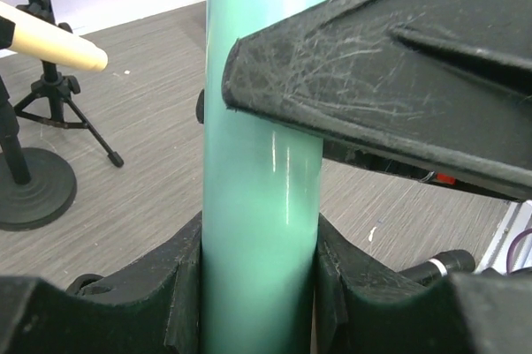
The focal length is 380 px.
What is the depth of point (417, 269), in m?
0.52
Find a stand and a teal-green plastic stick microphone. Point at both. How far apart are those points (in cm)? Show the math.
Stand: at (22, 184), depth ~ 43.1 cm
Teal-green plastic stick microphone: at (262, 158), depth ~ 9.2 cm
Gap across the image ~ 27.4 cm
Depth gap = 43.1 - 9.2 = 33.9 cm
Distance = sqrt(gap across the image**2 + depth gap**2) = sqrt(27.4**2 + 33.9**2) = 43.6 cm
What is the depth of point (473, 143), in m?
0.08
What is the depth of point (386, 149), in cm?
7.5
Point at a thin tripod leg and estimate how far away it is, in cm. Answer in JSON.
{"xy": [116, 160], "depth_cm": 49.6}
